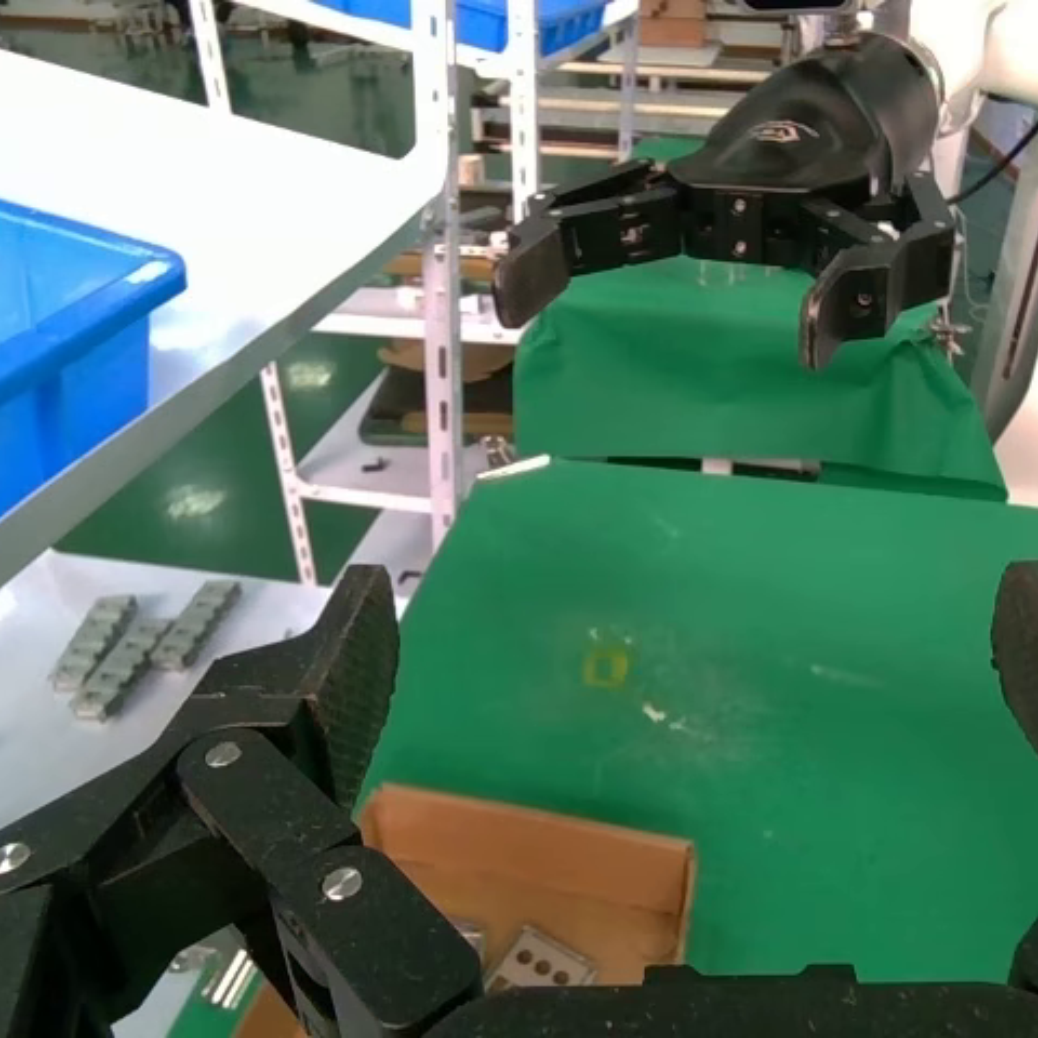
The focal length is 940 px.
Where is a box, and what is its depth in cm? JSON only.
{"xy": [513, 866], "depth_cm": 51.4}
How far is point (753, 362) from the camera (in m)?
1.441
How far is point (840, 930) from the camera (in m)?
0.525
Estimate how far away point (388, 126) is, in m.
4.488
